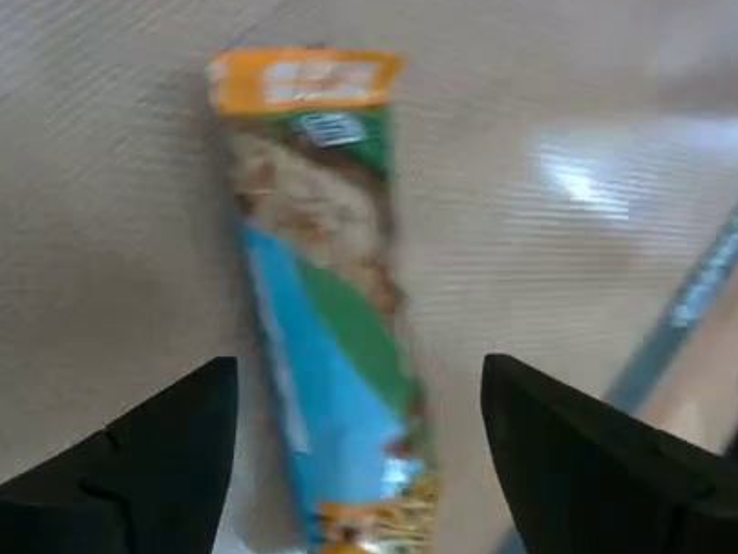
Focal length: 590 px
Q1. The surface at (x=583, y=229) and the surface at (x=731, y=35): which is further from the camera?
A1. surface at (x=731, y=35)

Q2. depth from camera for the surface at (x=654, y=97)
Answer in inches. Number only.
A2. 8.1

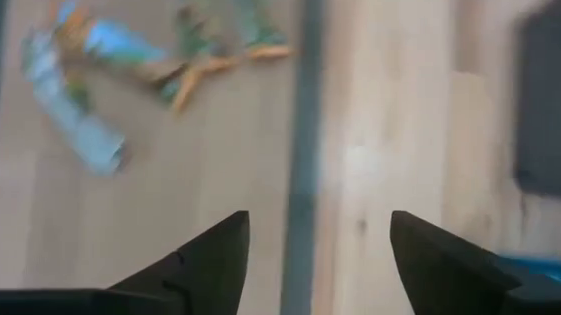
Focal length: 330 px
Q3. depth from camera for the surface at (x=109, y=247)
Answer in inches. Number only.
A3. 10.6

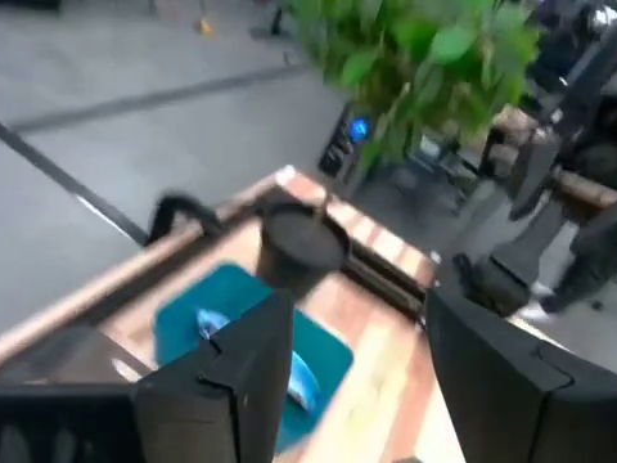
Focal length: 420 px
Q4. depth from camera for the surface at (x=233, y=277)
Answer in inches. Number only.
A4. 18.9

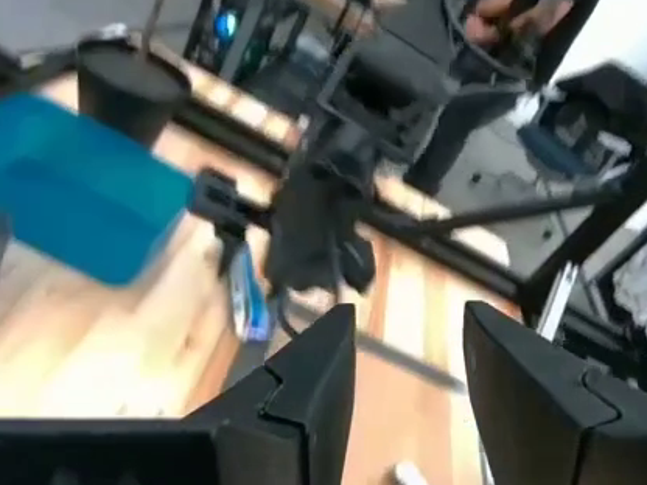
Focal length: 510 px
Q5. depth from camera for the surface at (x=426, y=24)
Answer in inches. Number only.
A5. 14.4

